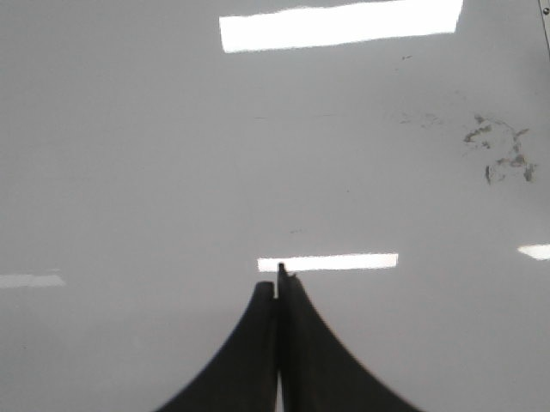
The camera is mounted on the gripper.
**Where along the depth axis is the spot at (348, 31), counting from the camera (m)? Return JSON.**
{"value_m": 0.369}

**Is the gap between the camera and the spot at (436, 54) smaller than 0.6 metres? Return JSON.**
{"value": true}

